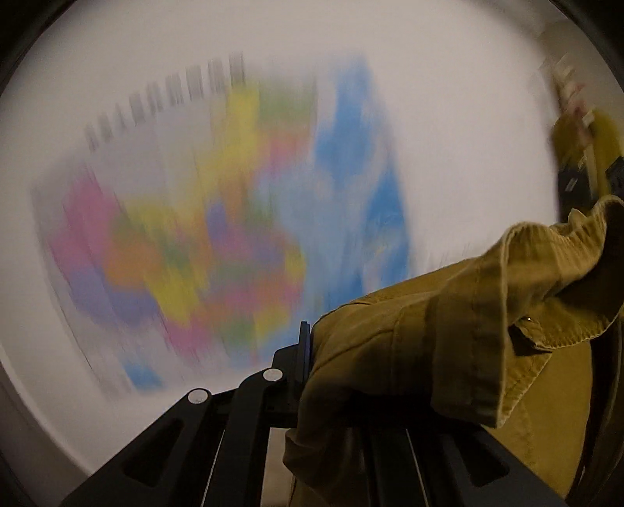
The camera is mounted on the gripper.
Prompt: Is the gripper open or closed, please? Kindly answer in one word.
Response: Closed

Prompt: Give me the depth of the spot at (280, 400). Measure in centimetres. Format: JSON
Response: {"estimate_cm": 7.2}

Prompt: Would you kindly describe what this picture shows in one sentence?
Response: A black gripper holds an olive-brown garment in front of a pale wall with a blurred, colourful map on it.

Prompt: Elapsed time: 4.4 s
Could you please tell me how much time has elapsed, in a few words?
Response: 4.4 seconds

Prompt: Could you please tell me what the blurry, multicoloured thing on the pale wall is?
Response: It is a map.

